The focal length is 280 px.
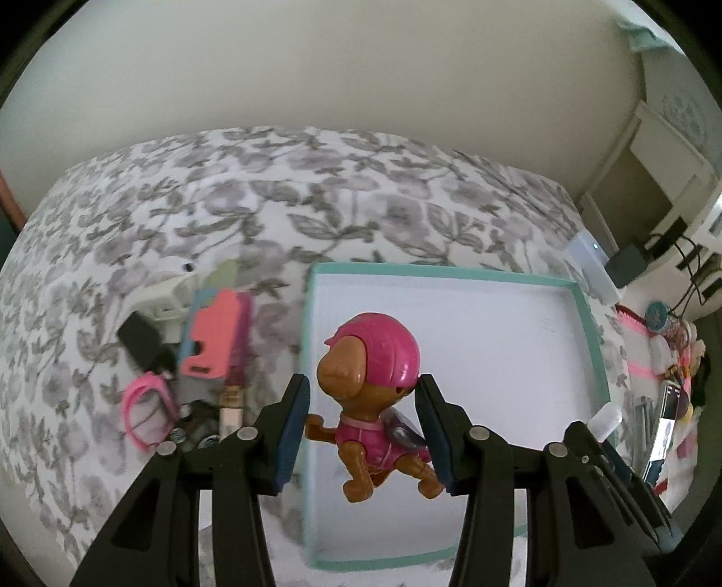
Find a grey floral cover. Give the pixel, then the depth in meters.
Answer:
(270, 198), 0.286 meters

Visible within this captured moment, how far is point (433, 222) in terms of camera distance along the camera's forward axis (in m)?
0.287

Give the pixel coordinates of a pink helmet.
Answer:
(390, 351)

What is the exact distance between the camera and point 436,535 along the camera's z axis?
152 mm

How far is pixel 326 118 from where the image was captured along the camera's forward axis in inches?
14.98

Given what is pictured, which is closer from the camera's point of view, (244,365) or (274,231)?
(244,365)

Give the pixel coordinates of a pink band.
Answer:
(149, 406)

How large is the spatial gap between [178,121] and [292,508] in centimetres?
62.9

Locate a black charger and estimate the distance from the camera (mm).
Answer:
(142, 339), 166 mm

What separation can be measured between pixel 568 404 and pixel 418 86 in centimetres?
47.2

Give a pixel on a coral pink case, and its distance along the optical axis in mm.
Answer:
[216,339], 171 mm

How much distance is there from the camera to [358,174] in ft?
1.047

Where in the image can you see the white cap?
[605,420]

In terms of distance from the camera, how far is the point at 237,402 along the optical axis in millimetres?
175

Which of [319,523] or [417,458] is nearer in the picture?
[417,458]

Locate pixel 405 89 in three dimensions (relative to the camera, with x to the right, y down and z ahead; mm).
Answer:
(72, -346, 329)

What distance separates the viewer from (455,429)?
0.262ft

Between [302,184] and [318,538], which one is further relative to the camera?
[302,184]

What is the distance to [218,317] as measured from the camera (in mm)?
179

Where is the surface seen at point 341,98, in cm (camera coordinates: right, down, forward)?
(-2.9, -34.0, 35.0)

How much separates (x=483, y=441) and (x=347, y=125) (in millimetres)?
475

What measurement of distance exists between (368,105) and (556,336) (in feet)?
1.390

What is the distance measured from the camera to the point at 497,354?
0.736ft
